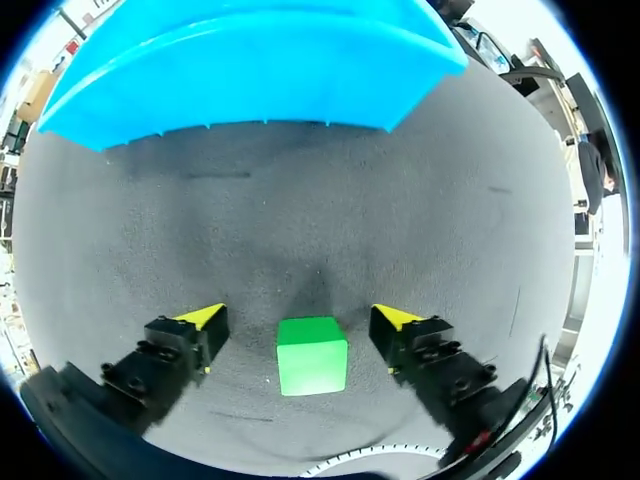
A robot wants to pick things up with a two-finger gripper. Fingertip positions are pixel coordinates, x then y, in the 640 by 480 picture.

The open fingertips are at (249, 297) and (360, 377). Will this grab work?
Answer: Yes

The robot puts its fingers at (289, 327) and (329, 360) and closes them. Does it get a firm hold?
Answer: No

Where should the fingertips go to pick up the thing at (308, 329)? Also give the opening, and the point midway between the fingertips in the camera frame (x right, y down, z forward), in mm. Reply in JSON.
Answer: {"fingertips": [[257, 347], [358, 341]], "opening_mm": 49, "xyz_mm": [0, 54, 91]}

